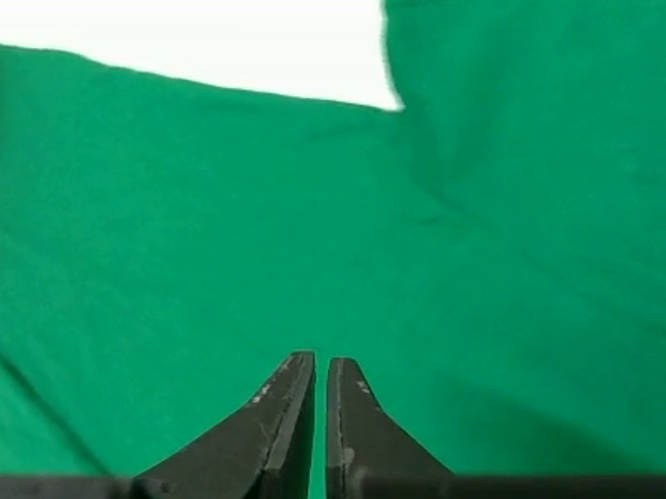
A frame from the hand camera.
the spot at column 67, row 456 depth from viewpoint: 0.390 m
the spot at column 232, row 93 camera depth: 0.316 m
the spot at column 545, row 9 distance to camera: 0.222 m
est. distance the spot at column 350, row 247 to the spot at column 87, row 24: 0.240 m
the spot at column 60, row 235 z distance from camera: 0.405 m
